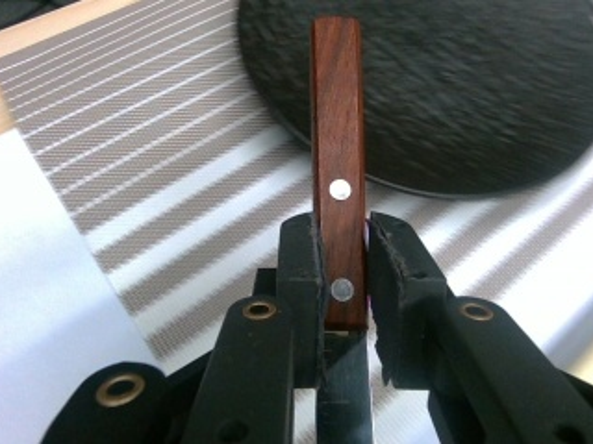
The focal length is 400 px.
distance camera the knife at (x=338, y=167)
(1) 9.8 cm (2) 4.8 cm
1
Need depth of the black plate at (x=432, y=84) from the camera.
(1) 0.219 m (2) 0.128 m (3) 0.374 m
1
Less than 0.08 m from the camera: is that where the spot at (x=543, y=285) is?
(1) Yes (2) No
2
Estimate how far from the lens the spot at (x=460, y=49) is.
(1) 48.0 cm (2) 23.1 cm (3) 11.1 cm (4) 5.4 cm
2
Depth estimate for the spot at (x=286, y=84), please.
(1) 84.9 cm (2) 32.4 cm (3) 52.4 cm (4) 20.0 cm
4
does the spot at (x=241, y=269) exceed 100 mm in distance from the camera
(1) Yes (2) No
1
